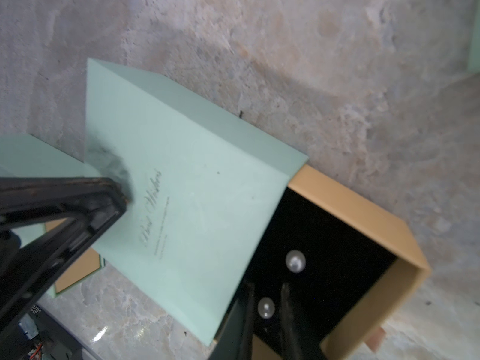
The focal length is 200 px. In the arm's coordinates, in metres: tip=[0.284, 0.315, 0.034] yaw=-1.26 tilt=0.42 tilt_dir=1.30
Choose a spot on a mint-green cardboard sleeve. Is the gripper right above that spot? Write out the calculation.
Mint-green cardboard sleeve: pixel (204, 173)
Where the gripper would land: (270, 295)
Offset right in the picture ≈ -0.022 m
Offset up in the picture ≈ 0.056 m
Picture right, in the arm's axes = (cos(yaw), sin(yaw)) = (cos(-1.26), sin(-1.26)) = (0.306, -0.952)
Picture up, in the arm's axes = (-sin(yaw), cos(yaw)) = (0.952, 0.306)
Move = offset right × picture right + offset up × picture up = -0.022 × (0.306, -0.952) + 0.056 × (0.952, 0.306) = (0.047, 0.038) m
New position = tip + move = (0.284, 0.315) + (0.047, 0.038) = (0.331, 0.353) m
Length of the move = √(0.047² + 0.038²) = 0.060 m
Lined up (within 0.02 m)? 0.060 ≥ 0.02, so no
